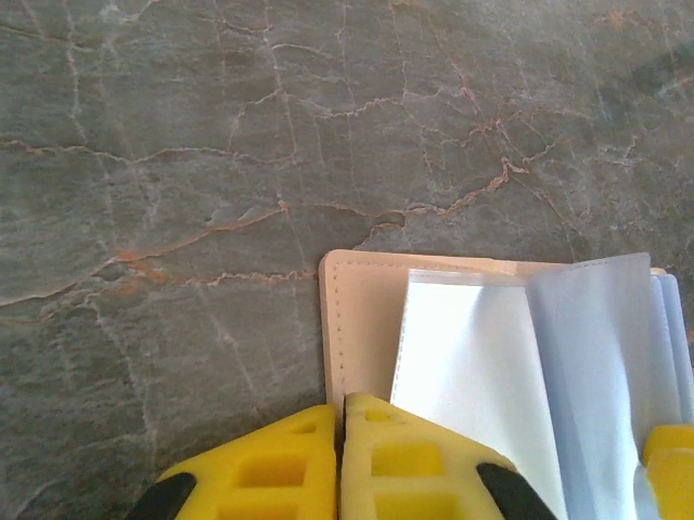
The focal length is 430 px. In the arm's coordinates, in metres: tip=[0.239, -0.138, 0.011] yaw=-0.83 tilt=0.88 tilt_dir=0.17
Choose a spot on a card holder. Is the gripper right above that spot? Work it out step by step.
Card holder: at (358, 314)
Where the gripper would land: (336, 417)
Offset right in the image ≈ 0.005 m
Offset up in the image ≈ 0.024 m
Image right, in the arm's axes = (cos(yaw), sin(yaw)) = (cos(-0.83), sin(-0.83)) = (0.675, -0.738)
Image up, in the arm's axes = (-sin(yaw), cos(yaw)) = (0.738, 0.675)
Move = offset right × image right + offset up × image up = 0.005 × (0.675, -0.738) + 0.024 × (0.738, 0.675) = (0.021, 0.013) m
Target = tip + move = (0.239, -0.138) + (0.021, 0.013) = (0.260, -0.125) m
Length of the move = √(0.021² + 0.013²) = 0.025 m
Lined up (within 0.02 m)? 0.025 ≥ 0.02, so no
